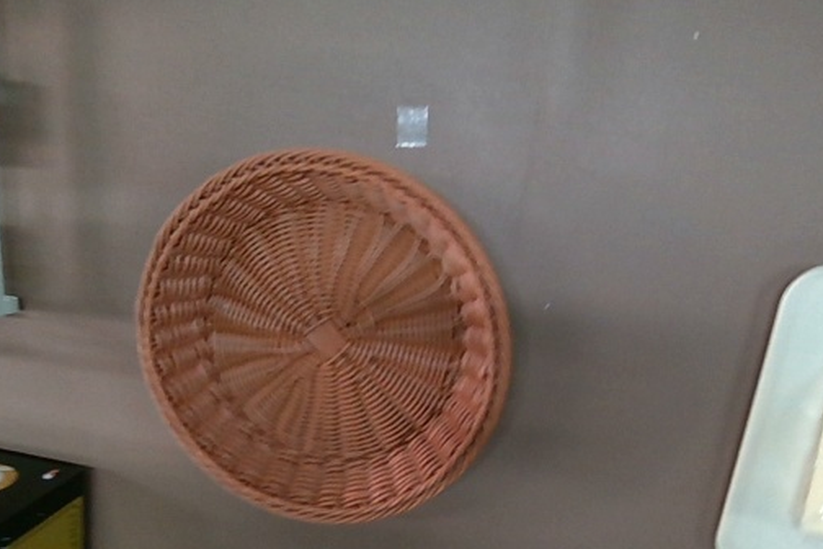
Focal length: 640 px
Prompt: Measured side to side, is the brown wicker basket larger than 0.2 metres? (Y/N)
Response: Y.

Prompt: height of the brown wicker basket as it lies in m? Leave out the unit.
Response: 0.064

